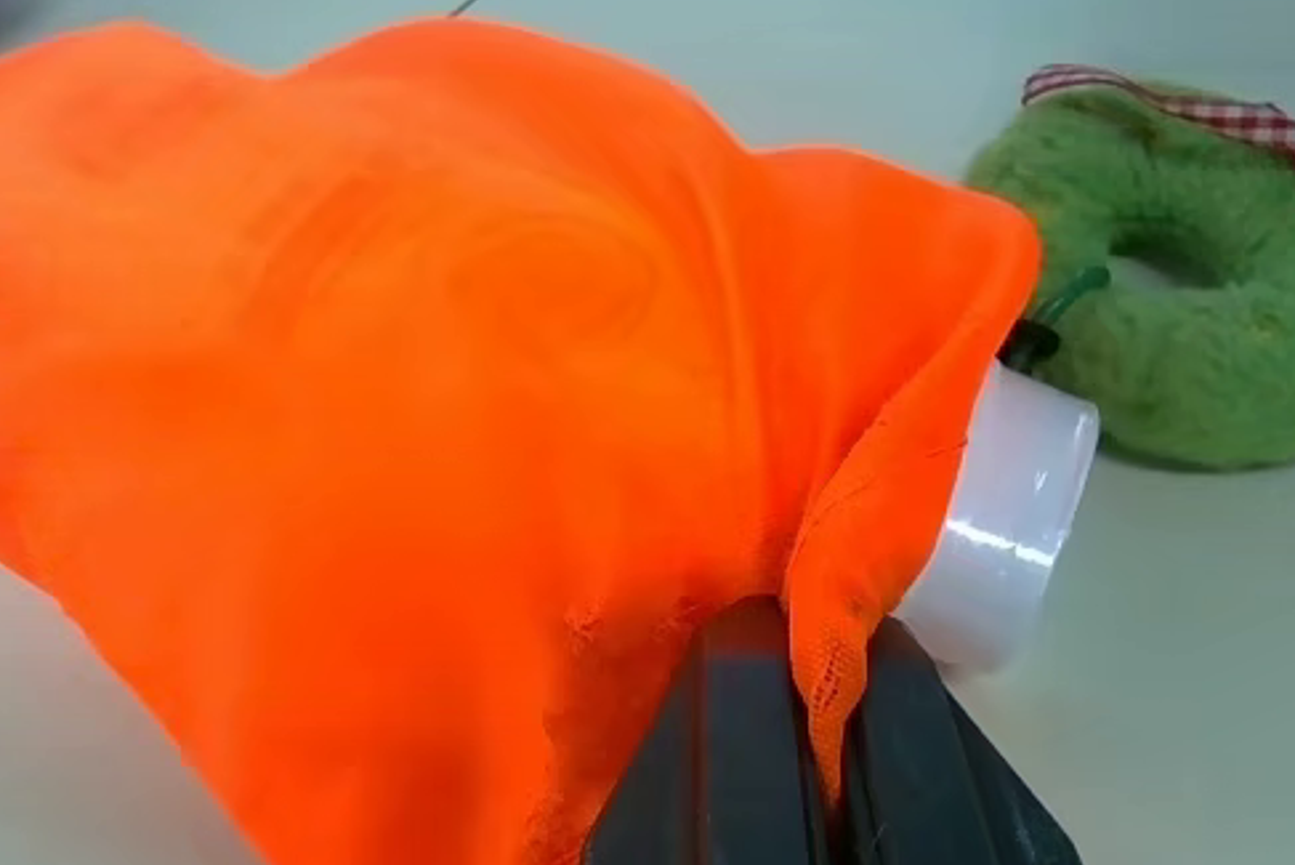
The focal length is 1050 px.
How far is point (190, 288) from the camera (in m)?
0.12
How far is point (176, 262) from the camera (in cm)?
12.6
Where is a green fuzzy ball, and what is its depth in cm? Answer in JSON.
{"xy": [1251, 365], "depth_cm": 15.5}
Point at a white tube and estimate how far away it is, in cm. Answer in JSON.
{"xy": [971, 605], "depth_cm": 11.4}
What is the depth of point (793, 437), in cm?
10.4
